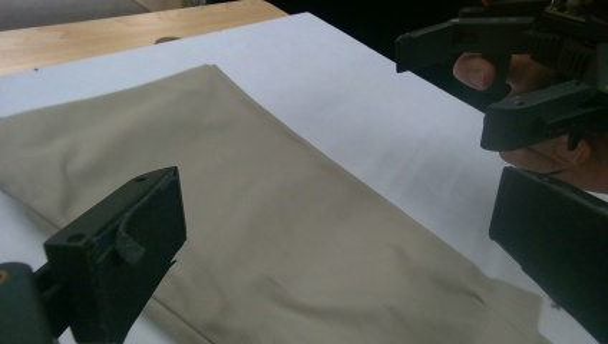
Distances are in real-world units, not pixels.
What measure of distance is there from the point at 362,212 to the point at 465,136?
0.698 ft

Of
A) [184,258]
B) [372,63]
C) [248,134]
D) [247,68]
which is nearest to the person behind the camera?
[184,258]

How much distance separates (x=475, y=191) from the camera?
12.20 inches

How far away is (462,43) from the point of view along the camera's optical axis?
20.8cm

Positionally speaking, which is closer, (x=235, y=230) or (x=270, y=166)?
(x=235, y=230)

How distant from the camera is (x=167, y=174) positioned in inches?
3.47

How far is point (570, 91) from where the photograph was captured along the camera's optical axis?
13.6cm

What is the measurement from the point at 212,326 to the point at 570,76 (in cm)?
23.3

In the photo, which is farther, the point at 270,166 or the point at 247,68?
the point at 247,68

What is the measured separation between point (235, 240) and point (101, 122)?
140 millimetres

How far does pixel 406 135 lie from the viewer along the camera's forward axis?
0.343 m

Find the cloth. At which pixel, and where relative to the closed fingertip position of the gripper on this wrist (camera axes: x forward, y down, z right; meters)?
[251, 194], offset (0.116, 0.014, -0.048)

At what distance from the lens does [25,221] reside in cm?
17.0

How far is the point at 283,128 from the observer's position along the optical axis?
11.43 inches

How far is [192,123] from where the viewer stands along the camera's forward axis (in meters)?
0.261

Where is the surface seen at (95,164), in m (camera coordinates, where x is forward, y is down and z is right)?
(0.208, -0.006, -0.140)

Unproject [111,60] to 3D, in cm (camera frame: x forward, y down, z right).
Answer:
(28.7, -10.4, -17.9)

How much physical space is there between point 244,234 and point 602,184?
0.765ft
